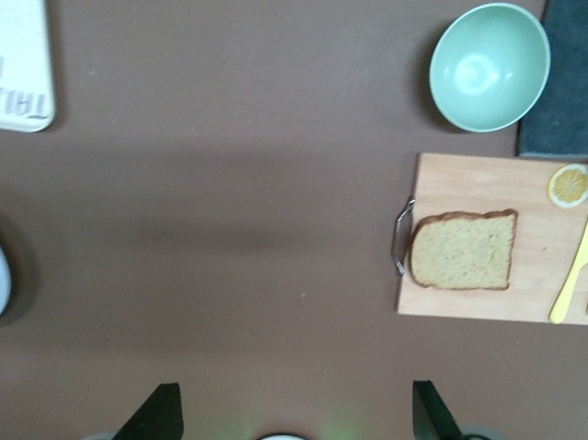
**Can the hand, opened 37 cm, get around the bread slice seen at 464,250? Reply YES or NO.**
YES

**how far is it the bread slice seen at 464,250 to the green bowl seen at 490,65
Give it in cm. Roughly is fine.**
24 cm or so.

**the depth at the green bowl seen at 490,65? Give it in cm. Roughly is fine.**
I'd say 47 cm.

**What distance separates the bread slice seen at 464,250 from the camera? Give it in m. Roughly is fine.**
0.56 m from the camera.

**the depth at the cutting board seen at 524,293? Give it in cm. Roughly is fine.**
Somewhere near 58 cm.

